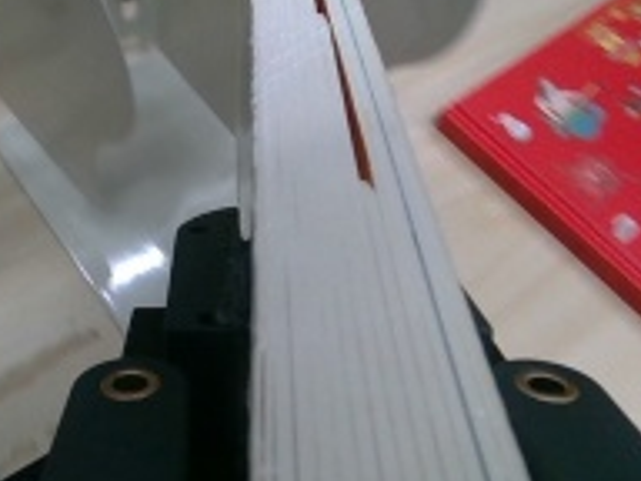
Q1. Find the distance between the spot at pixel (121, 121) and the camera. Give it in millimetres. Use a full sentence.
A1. From the look of it, the spot at pixel (121, 121) is 187 mm from the camera.

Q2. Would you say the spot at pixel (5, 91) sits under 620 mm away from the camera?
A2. yes

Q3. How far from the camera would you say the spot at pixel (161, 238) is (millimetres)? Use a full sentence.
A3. The distance between the camera and the spot at pixel (161, 238) comes out to 272 mm.

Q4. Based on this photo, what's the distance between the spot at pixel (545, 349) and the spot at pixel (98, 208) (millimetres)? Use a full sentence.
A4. The real-world distance between the spot at pixel (545, 349) and the spot at pixel (98, 208) is approximately 176 mm.

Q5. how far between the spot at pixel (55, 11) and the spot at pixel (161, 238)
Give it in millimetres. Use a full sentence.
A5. From the spot at pixel (55, 11) to the spot at pixel (161, 238) it is 115 mm.

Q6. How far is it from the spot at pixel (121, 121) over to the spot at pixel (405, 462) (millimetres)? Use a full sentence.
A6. The estimated distance from the spot at pixel (405, 462) to the spot at pixel (121, 121) is 149 mm.

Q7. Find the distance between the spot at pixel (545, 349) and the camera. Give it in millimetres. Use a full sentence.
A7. The distance from the camera to the spot at pixel (545, 349) is 281 mm.

